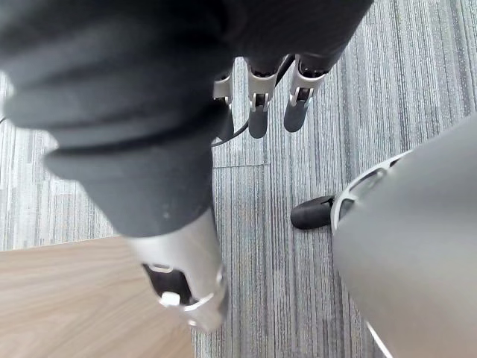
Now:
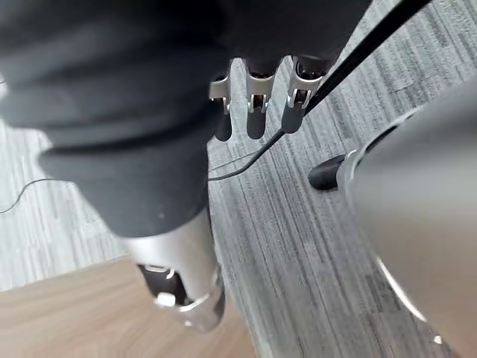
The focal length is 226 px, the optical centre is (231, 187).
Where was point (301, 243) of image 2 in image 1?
[272, 269]
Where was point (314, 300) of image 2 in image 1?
[267, 327]
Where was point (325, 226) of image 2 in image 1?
[300, 260]
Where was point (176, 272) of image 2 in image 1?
on the gripper
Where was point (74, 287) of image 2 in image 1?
[23, 265]
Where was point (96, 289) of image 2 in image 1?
[47, 272]
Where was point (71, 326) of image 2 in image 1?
[9, 308]
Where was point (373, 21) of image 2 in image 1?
[410, 78]
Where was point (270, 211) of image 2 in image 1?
[252, 229]
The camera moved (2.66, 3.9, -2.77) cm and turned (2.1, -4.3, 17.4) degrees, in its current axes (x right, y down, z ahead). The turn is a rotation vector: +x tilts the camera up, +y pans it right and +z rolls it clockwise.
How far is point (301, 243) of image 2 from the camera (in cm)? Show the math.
Match in image 1: (272, 269)
Lens distortion: small
Corrected for the turn = (272, 269) rotated by (-2.1, 4.3, -17.4) degrees = (315, 261)
Parallax in y = 261 - 243 = 18 px
Pixels from centre = 261 - 187 = 74 px
Depth = (focal length * move down - pixels from centre * move ahead) / parallax = (226 * 3.9 - 74 * (-2.77)) / 18 = (881.4 - (-204.98)) / 18 = 1086.38 / 18 = 60.4 cm
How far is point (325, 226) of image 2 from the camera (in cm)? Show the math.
Match in image 1: (300, 260)
Lens distortion: small
Corrected for the turn = (300, 260) rotated by (-2.1, 4.3, -17.4) degrees = (341, 244)
Parallax in y = 244 - 226 = 18 px
Pixels from centre = 244 - 187 = 57 px
Depth = (focal length * move down - pixels from centre * move ahead) / parallax = (226 * 3.9 - 57 * (-2.77)) / 18 = (881.4 - (-157.89)) / 18 = 1039.29 / 18 = 57.7 cm
